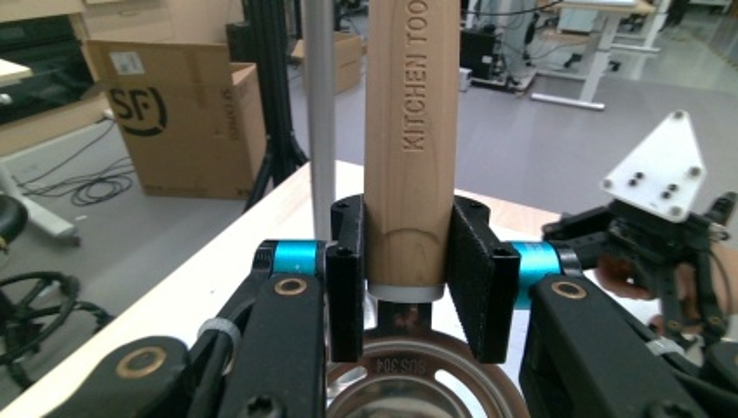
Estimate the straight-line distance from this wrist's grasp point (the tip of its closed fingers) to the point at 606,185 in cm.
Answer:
23.5

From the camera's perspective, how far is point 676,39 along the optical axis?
4799 mm

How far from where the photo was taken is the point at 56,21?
199.7 centimetres

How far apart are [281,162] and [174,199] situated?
55.0cm

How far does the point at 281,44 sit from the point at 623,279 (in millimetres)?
1262

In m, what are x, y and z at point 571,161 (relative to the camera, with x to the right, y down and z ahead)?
(1.111, -0.264, 2.064)

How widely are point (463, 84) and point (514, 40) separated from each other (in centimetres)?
53.7

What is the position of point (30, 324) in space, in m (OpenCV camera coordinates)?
(-0.907, 0.309, 1.005)

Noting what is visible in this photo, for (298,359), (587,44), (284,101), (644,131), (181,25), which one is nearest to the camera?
(298,359)

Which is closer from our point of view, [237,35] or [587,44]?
[237,35]

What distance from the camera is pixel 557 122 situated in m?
2.501

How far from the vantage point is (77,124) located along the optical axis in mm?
2170

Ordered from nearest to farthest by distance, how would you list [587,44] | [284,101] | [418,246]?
[418,246] → [284,101] → [587,44]

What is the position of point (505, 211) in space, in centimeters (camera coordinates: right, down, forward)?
(21.8, 0.4, 60.3)

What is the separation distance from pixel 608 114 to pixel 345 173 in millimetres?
2724

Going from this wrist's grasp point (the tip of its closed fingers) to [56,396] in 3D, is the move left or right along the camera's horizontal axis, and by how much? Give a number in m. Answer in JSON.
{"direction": "left", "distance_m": 0.295}

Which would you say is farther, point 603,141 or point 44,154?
point 603,141

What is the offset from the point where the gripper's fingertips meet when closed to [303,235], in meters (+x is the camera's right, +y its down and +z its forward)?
(-0.099, 0.029, 0.406)

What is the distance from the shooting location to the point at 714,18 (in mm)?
4562

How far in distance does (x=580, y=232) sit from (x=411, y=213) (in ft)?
0.969

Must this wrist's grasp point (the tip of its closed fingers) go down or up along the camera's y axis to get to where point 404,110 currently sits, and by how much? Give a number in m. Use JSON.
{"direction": "up", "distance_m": 0.030}

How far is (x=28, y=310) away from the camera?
100.4 centimetres

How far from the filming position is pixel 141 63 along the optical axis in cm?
130.8

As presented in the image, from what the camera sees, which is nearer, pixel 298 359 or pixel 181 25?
pixel 298 359

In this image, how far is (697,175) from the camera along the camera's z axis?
245 millimetres

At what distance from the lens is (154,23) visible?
2.431 metres

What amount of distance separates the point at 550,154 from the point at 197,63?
1823 mm
